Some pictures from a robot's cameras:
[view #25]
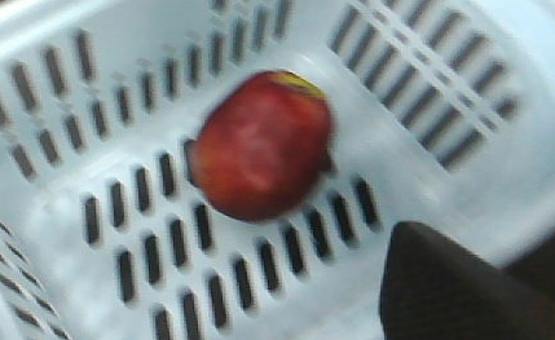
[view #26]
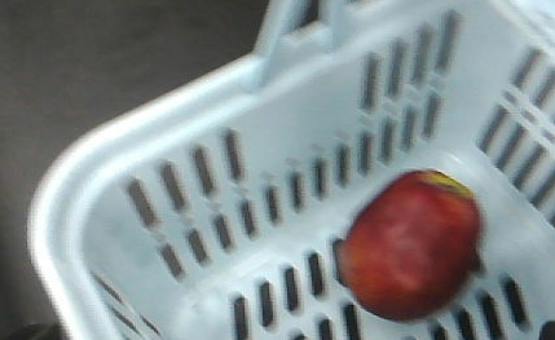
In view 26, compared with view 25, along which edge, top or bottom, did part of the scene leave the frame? Bottom.
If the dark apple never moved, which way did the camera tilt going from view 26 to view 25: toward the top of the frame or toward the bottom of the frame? Toward the bottom of the frame.
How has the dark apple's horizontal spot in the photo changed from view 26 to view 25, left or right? Left.
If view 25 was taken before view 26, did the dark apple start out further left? Yes.
